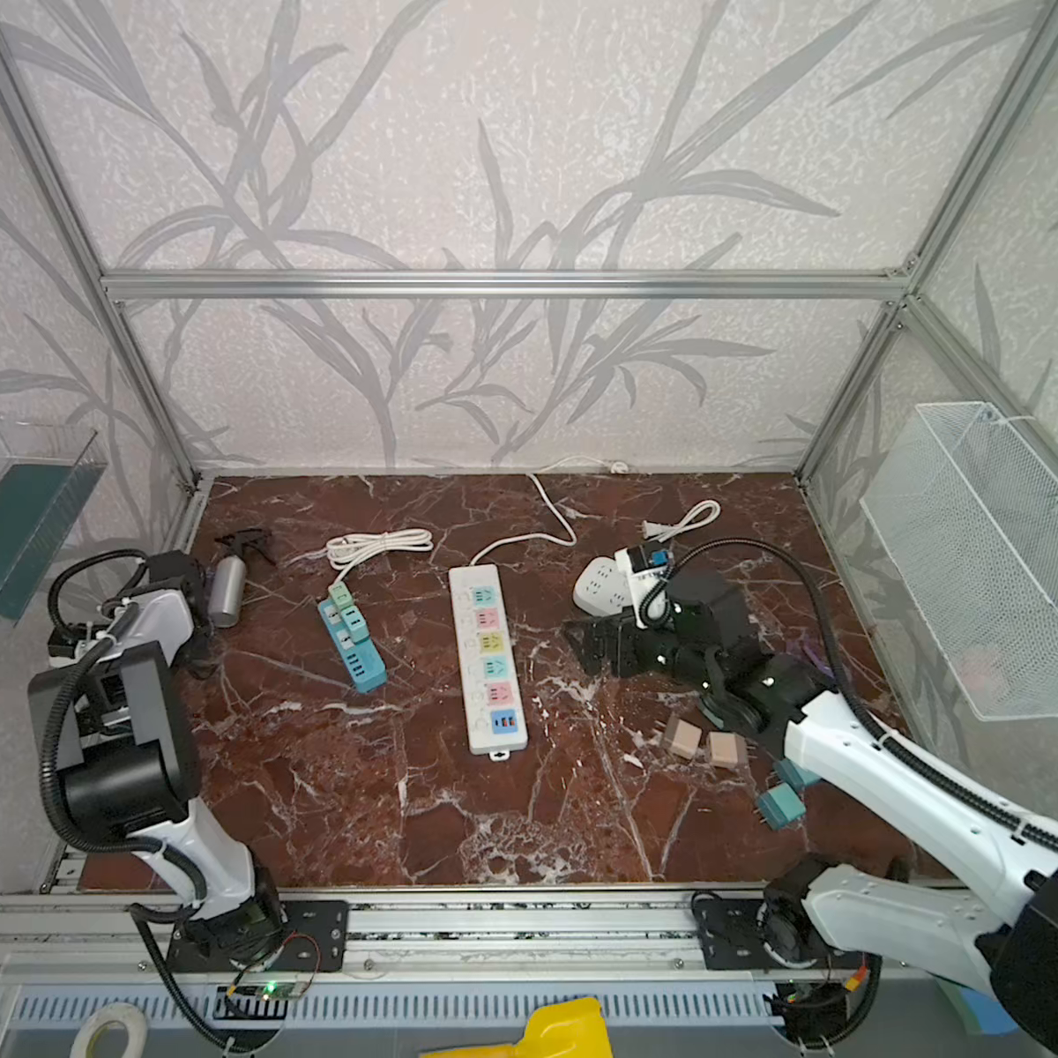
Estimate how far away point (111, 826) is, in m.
0.489
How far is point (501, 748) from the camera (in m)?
0.894
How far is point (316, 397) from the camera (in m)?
1.159
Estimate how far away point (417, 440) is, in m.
1.242
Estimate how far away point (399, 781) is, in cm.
87.9
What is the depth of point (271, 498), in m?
1.218
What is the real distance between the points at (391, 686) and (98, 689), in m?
0.496
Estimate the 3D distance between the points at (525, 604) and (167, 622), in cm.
58.1
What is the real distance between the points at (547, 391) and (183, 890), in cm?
90.2
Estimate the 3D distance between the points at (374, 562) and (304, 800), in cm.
39.8
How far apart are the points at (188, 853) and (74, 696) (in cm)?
17.5
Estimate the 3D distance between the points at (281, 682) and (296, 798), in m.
0.177
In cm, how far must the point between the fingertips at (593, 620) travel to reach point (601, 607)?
21.1
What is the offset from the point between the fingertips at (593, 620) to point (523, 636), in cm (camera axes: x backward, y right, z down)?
-20.4, -7.2, 5.3
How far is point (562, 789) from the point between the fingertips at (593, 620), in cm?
24.2
